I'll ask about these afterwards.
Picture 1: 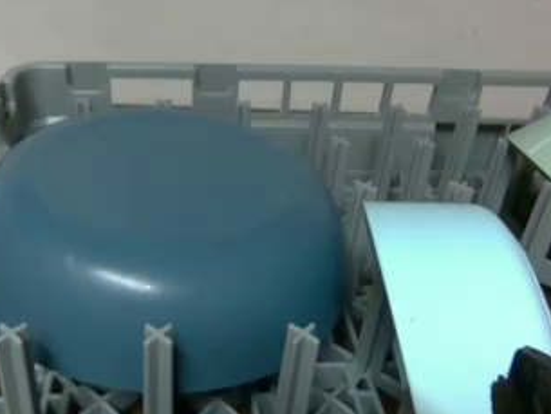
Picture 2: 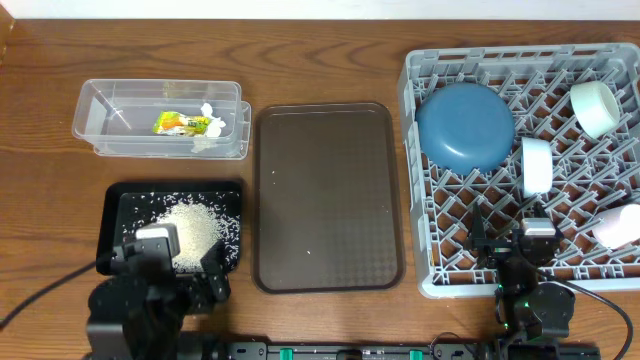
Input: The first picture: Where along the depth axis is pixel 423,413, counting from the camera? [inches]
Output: About 7.4 inches.
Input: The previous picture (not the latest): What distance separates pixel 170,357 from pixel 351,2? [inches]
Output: About 17.7 inches.
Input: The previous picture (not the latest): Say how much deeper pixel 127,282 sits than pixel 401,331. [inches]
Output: About 1.4 inches.
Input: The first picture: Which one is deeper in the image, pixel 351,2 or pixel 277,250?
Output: Pixel 351,2.
